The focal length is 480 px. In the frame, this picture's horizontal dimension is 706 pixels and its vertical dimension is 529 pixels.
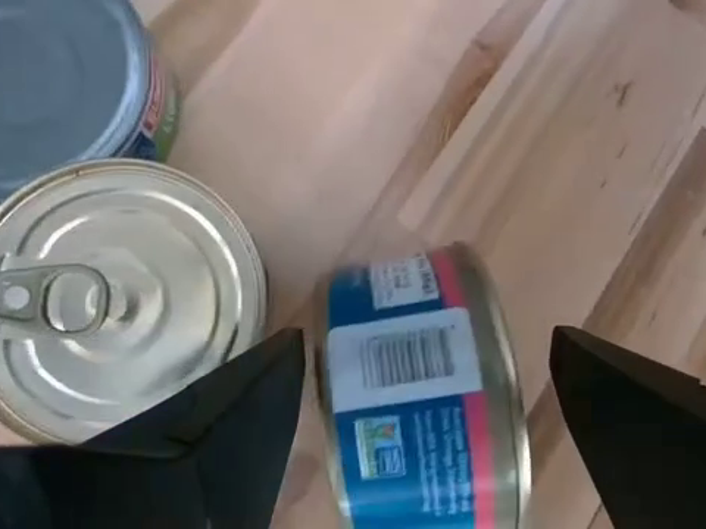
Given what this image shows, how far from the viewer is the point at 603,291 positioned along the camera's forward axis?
187mm

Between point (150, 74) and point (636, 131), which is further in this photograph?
point (636, 131)

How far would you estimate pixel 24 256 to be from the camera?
5.52 inches

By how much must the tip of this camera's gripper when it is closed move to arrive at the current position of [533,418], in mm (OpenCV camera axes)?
(52, 41, 74)

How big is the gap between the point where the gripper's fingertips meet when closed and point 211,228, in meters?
0.075

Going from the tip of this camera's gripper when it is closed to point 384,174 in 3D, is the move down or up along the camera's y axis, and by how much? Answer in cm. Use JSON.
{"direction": "up", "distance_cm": 5.5}

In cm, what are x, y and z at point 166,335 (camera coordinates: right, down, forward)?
(-5.3, 2.1, 14.1)

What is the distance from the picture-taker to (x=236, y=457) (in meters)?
0.071

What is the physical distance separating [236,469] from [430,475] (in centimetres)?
4.1

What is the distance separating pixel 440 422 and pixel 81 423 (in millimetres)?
104

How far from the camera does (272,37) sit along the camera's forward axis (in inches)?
7.62

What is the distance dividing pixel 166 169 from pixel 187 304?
41mm

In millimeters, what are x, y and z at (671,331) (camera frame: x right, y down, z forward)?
(131, 28, 186)

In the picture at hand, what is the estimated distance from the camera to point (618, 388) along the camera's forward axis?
0.251ft

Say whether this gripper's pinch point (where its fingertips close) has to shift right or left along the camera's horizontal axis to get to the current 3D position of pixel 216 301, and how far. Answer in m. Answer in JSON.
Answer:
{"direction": "left", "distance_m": 0.058}

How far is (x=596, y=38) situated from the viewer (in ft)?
0.649

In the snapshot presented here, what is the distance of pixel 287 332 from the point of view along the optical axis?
10.4 cm

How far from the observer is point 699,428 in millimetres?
59

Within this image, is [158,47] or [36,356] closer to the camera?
[36,356]

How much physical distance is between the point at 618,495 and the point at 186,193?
0.130m

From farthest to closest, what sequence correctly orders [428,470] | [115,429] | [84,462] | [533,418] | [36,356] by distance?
[533,418] → [36,356] → [428,470] → [115,429] → [84,462]

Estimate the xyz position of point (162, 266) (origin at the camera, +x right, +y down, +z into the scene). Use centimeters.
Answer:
(-5.5, 0.1, 14.2)

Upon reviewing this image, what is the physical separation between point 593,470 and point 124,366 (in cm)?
12.3

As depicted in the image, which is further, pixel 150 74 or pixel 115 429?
pixel 150 74

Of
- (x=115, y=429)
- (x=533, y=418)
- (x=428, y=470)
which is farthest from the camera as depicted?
(x=533, y=418)

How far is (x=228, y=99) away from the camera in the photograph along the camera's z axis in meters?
0.191

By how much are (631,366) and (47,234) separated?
0.495 ft
